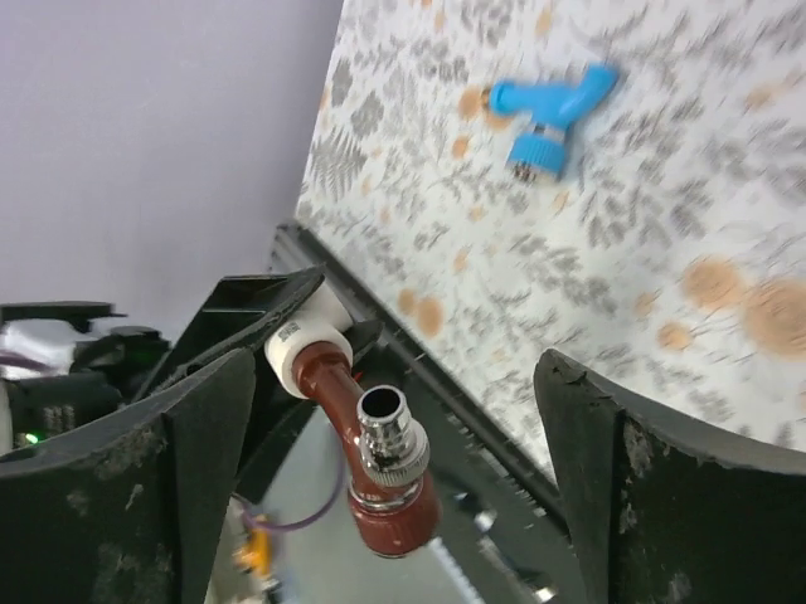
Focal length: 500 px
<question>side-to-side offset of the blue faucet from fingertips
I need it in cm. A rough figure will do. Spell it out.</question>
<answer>eleven centimetres to the right</answer>
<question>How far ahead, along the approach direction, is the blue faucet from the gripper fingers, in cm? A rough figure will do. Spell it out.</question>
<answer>twenty-four centimetres</answer>
